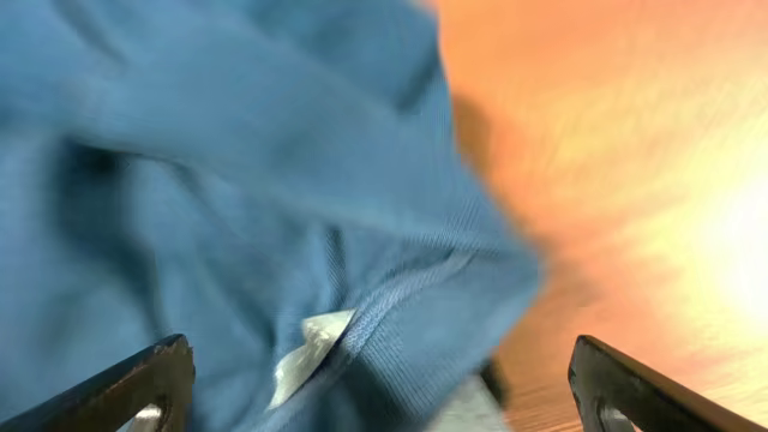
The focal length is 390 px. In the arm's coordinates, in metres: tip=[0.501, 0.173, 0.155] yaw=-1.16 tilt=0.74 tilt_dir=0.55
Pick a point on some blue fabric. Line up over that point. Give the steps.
Blue fabric: at (241, 193)
Spot straight below the gripper: (396, 346)
Gap right in the picture ≈ -0.056 m
Gap up in the picture ≈ 0.054 m
Picture right, in the arm's axes = (cos(yaw), sin(yaw)) = (cos(-1.16), sin(-1.16)) = (0.399, -0.917)
Picture up, in the arm's axes = (-sin(yaw), cos(yaw)) = (0.917, 0.399)
Move = gap right × picture right + gap up × picture up = -0.056 × (0.399, -0.917) + 0.054 × (0.917, 0.399) = (0.027, 0.073) m
Target = tip + move = (0.501, 0.173) + (0.027, 0.073) = (0.528, 0.246) m
Length of the move = √(0.027² + 0.073²) = 0.078 m
Lined up before the move (within 0.02 m)? 0.078 ≥ 0.02, so no
